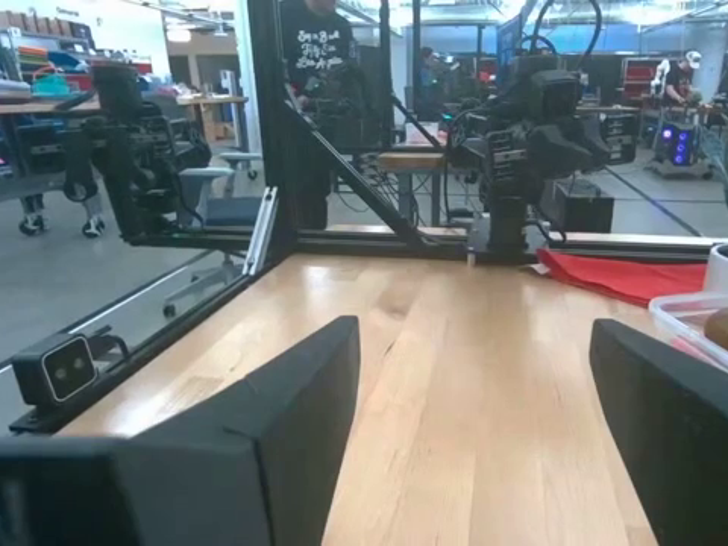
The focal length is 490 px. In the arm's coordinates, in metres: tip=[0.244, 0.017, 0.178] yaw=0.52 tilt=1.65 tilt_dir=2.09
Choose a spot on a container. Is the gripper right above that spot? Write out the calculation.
Container: pixel (695, 310)
Going straight down, the gripper lands: below the picture
Error right in the picture ≈ 0.241 m
Error up in the picture ≈ 0.332 m
Picture right, in the arm's axes = (cos(yaw), sin(yaw)) = (cos(0.52), sin(0.52)) = (0.868, 0.497)
Picture up, in the arm's axes = (-sin(yaw), cos(yaw)) = (-0.497, 0.868)
Move = error right × picture right + error up × picture up = 0.241 × (0.868, 0.497) + 0.332 × (-0.497, 0.868) = (0.044, 0.408) m
New position = tip + move = (0.244, 0.017) + (0.044, 0.408) = (0.288, 0.425) m
Distance to move = √(0.044² + 0.408²) = 0.410 m
Lined up (within 0.02 m)? 0.410 ≥ 0.02, so no
